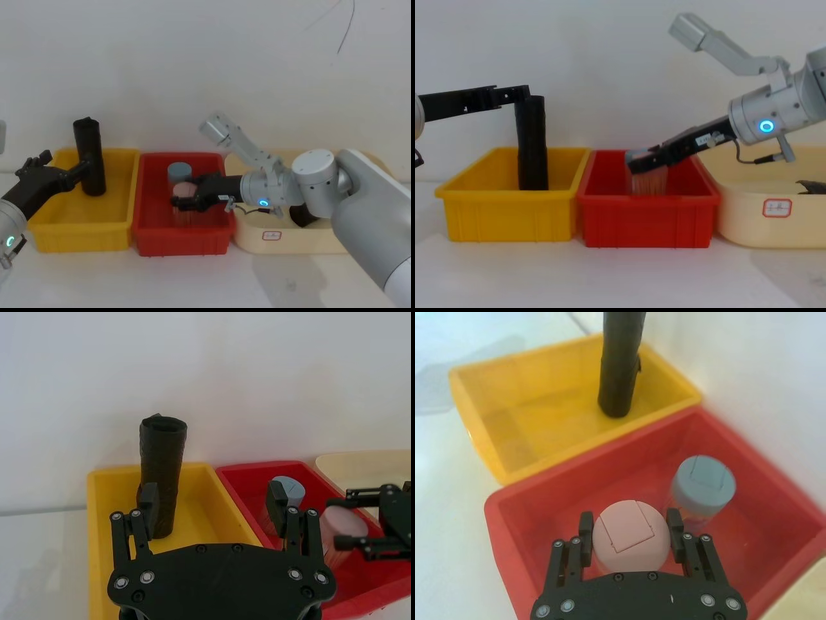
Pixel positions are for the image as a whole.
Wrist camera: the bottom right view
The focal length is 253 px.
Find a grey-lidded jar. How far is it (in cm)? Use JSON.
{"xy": [703, 488], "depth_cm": 20.1}
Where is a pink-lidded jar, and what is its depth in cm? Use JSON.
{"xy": [627, 537], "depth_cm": 15.6}
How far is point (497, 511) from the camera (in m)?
0.190
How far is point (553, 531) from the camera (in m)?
0.251
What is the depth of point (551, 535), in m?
0.248
